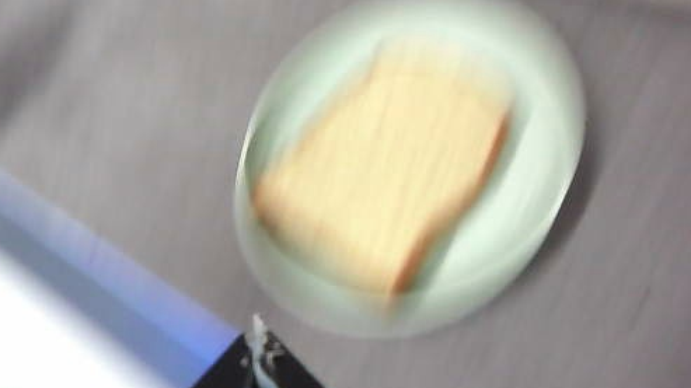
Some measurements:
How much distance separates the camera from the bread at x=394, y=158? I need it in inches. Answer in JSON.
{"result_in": 14.7}
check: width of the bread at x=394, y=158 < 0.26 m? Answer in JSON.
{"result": true}
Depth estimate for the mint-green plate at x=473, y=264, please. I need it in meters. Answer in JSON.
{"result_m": 0.347}
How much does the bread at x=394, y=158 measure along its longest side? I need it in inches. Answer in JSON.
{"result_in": 6.2}
